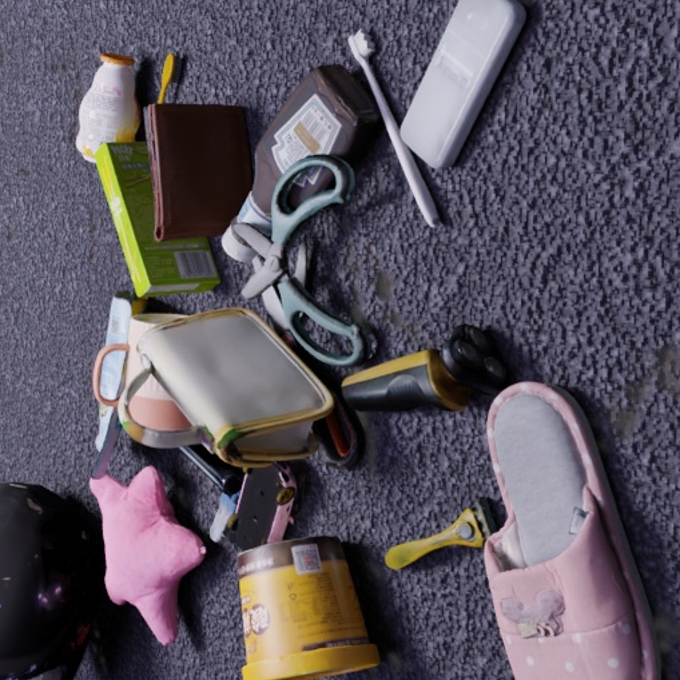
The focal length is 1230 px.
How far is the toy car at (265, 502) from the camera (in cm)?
114.2
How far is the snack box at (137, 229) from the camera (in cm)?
119.3
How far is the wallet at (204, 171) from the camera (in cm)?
111.8
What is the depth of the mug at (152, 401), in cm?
121.0
